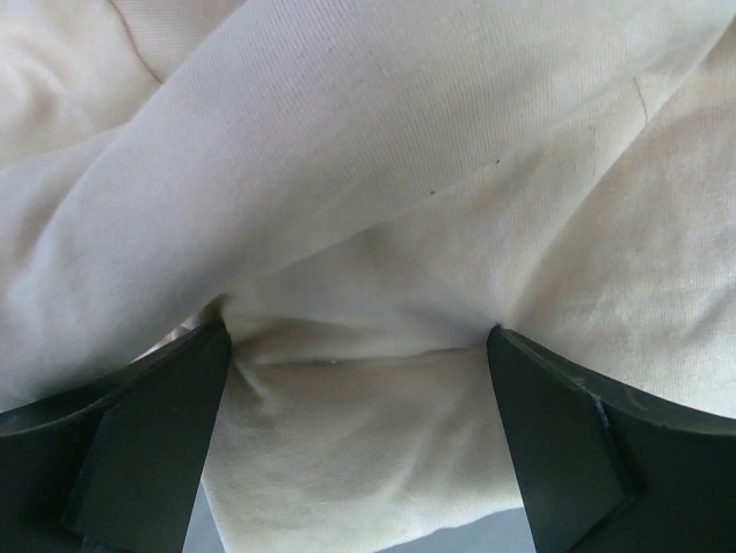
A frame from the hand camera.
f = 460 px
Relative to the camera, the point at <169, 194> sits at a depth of 10 centimetres.
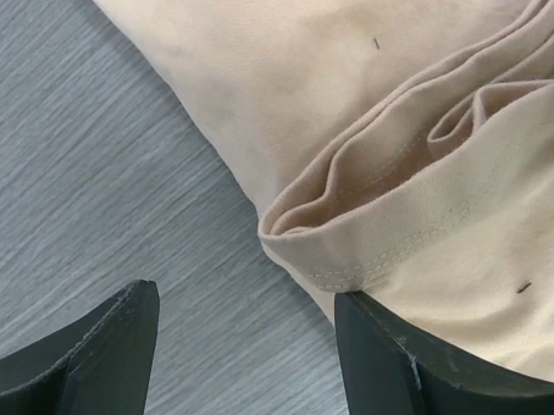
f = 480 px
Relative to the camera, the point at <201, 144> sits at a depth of 20 centimetres.
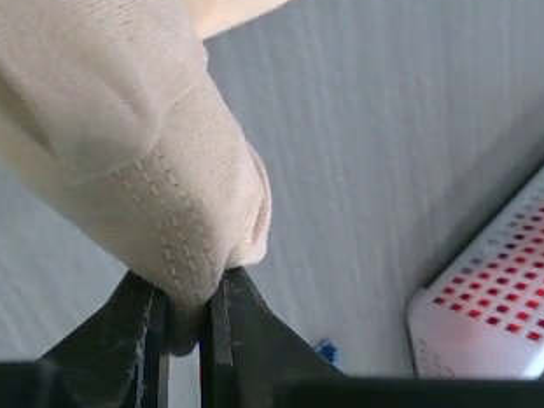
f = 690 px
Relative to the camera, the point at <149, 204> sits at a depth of 13 centimetres.
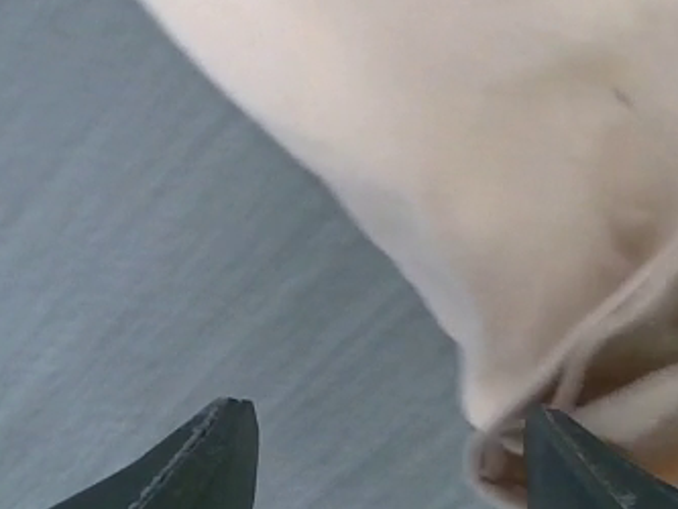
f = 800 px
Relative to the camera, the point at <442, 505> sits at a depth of 22 centimetres.
